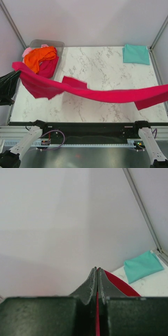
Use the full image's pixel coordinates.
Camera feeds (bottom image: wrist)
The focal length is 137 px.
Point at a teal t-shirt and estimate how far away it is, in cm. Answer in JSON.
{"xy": [143, 266], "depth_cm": 84.5}
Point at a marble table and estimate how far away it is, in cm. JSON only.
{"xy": [164, 288], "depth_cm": 68.9}
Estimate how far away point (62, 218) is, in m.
0.822
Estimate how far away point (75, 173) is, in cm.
72.3
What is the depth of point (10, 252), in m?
0.879
